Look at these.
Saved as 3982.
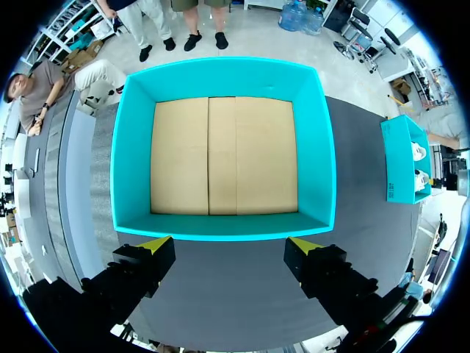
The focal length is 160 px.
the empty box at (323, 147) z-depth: 23.1 centimetres
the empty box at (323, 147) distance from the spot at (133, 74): 38.3 centimetres
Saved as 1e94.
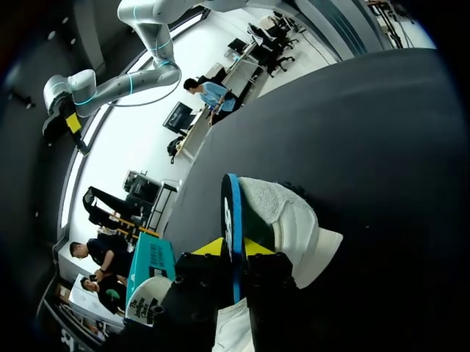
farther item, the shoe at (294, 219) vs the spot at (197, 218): the spot at (197, 218)
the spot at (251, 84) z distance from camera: 352.4 centimetres
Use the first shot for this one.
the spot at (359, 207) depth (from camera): 35.2 centimetres
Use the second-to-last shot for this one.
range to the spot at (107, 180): 34.2 centimetres
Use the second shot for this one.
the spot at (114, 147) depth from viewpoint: 228.0 centimetres
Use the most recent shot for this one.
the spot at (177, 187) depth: 275.0 centimetres
